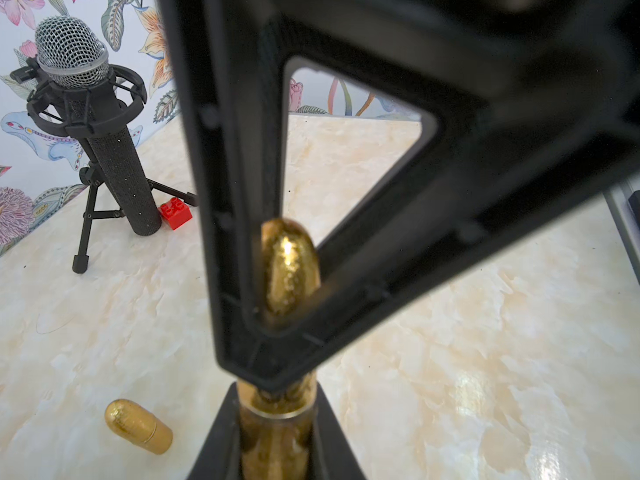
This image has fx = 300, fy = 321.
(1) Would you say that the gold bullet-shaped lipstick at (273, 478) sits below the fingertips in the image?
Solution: yes
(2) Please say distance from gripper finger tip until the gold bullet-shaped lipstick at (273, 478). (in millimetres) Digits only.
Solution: 23
